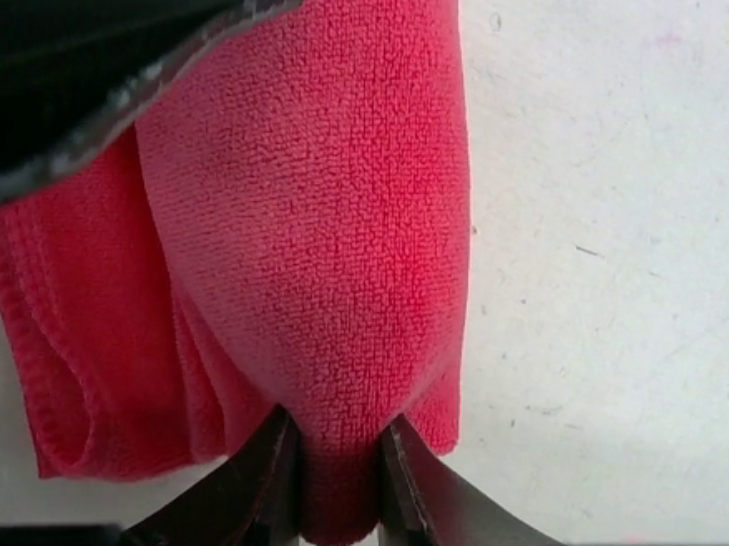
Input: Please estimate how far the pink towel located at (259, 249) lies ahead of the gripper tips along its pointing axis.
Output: 1.2 cm.
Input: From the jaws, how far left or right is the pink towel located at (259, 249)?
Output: Left 1.5 cm.
